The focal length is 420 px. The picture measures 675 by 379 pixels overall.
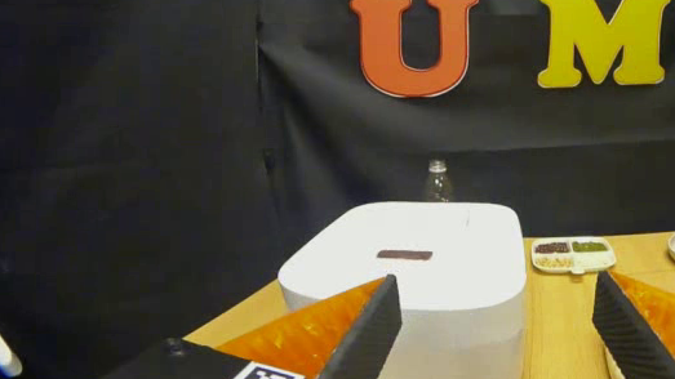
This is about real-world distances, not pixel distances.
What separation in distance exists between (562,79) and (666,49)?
0.279 meters

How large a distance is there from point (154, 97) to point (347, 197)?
1.818 feet

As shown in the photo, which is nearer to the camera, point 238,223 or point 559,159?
point 559,159

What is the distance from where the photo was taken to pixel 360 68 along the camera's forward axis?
96.7 centimetres

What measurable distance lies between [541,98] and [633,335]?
0.879 meters

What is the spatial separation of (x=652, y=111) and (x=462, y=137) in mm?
469

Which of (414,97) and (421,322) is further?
(414,97)

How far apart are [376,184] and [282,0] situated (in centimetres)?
58.6

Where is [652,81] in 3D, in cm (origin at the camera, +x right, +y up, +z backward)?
(70.8, 26.3, -70.6)

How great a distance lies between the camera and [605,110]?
778 mm

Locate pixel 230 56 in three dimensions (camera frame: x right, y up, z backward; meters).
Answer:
(-0.282, 0.339, -0.947)

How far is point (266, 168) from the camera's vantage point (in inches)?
42.77

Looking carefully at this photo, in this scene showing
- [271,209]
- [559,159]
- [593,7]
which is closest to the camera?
[593,7]

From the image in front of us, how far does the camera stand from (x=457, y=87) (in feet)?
2.926

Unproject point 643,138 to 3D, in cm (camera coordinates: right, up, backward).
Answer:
(70.2, 11.2, -76.0)

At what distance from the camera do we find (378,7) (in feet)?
2.944

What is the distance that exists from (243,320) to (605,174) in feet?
2.793

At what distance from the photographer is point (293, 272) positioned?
350 mm

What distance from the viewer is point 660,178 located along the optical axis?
0.770 m

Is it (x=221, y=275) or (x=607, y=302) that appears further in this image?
(x=221, y=275)

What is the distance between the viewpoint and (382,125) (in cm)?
98.2

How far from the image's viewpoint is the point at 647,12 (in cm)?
64.7

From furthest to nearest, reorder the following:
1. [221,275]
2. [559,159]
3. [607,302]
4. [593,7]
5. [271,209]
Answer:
[271,209] > [221,275] > [559,159] > [593,7] > [607,302]
